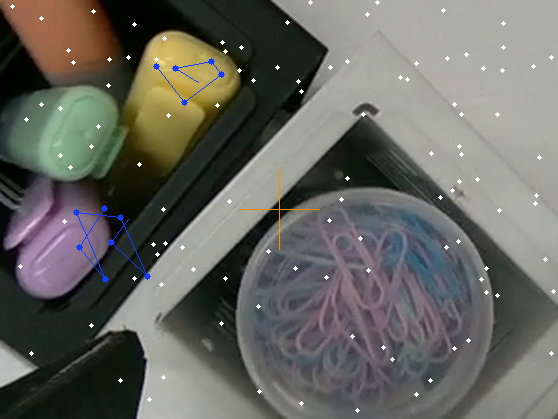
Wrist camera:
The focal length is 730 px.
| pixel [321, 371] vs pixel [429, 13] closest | Pixel [321, 371] |
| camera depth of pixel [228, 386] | 7.2 inches |
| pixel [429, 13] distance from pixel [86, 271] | 7.7 inches |
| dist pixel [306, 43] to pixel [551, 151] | 6.8 inches |
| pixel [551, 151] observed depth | 12.3 inches |
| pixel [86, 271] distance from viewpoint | 7.0 inches |
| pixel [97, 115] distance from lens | 7.0 inches |
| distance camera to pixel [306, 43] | 7.1 inches |
